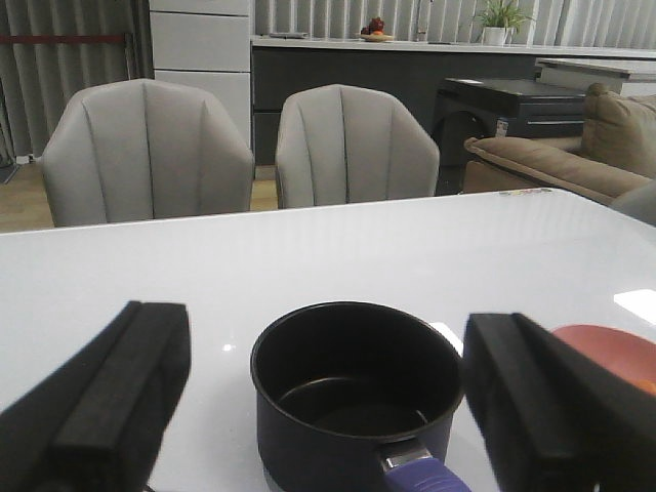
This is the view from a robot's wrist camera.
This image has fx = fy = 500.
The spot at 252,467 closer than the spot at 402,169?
Yes.

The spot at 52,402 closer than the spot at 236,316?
Yes.

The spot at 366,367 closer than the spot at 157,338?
No.

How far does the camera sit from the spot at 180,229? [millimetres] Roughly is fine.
Its depth is about 838 mm.

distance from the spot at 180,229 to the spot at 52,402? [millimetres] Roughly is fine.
I get 793 mm.

